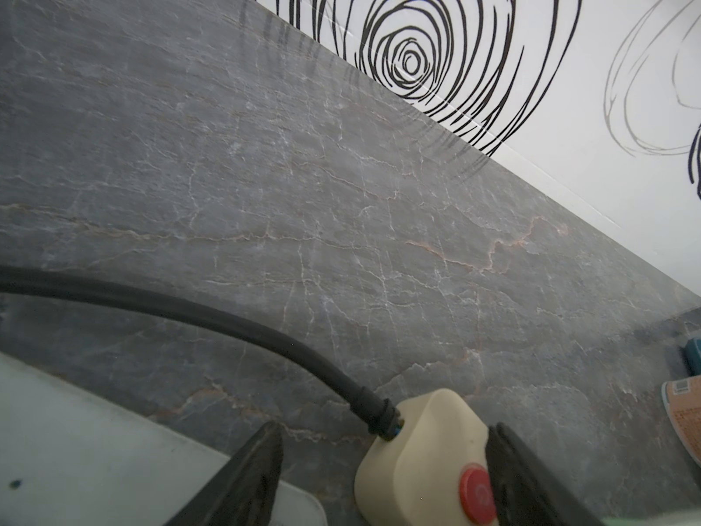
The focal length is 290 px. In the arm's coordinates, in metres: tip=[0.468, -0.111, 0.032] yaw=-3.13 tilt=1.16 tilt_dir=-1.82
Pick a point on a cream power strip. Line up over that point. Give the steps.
Cream power strip: pixel (419, 459)
Spot straight below the gripper: (347, 443)
Error right in the picture: about 0.013 m
Error up in the picture: about -0.006 m
Picture right, in the arm's axes = (cos(yaw), sin(yaw)) = (cos(-3.13), sin(-3.13)) = (-1.000, -0.012)
Picture up, in the arm's axes = (-sin(yaw), cos(yaw)) = (0.012, -1.000)
Move = error right * picture right + error up * picture up = 0.013 * (-1.000, -0.012) + (-0.006) * (0.012, -1.000) = (-0.013, 0.006) m
Target = tip + move = (0.468, -0.111) + (-0.013, 0.006) = (0.455, -0.105) m
Length of the move = sqrt((-0.013)^2 + 0.006^2) = 0.014 m
Lined up before moving (within 0.02 m)? 0.014 < 0.02, so yes
